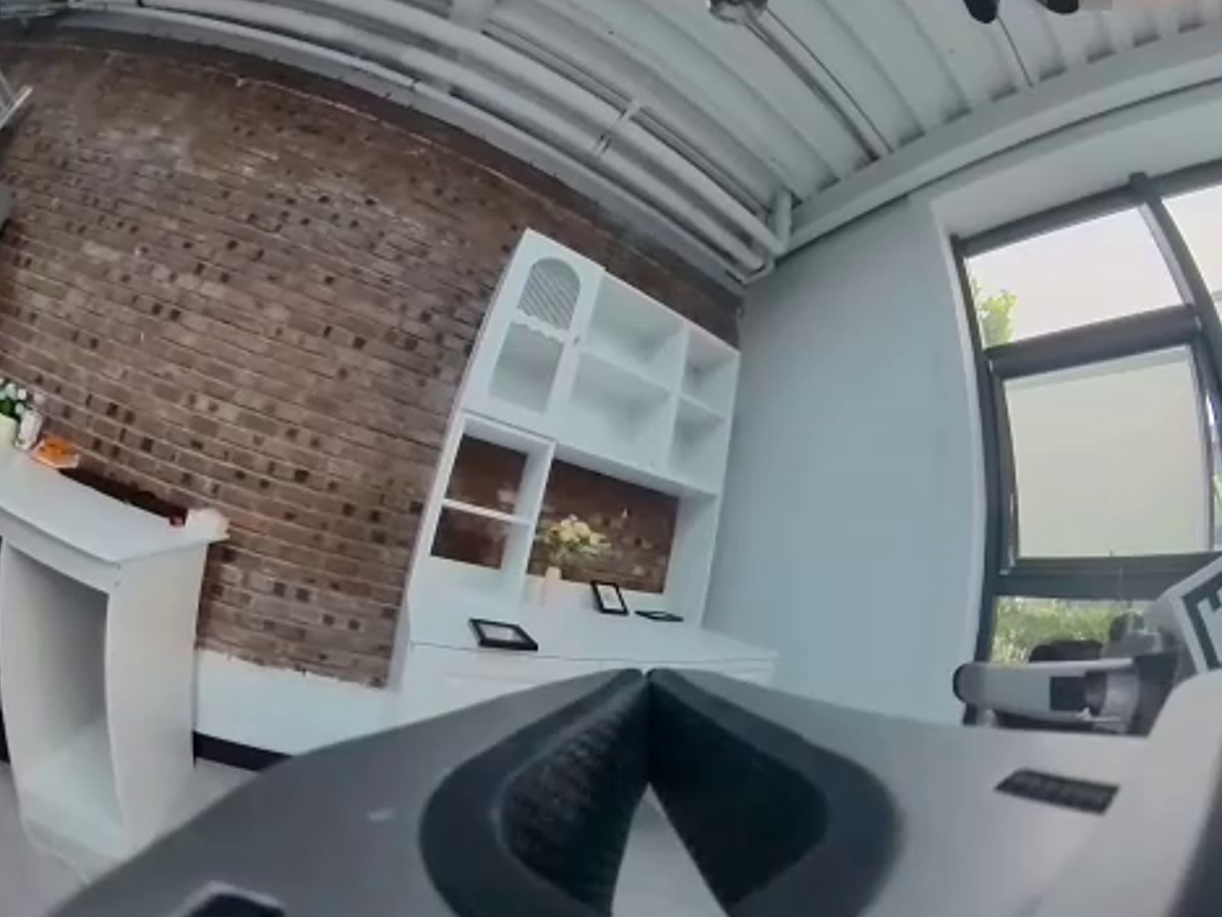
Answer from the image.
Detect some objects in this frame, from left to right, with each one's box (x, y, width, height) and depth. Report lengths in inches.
- white desk: [394, 585, 382, 139], 23.9 in
- black picture frame: [470, 617, 68, 36], 27.2 in
- potted plant: [538, 515, 70, 86], 49.6 in
- black picture frame: [590, 580, 39, 37], 54.0 in

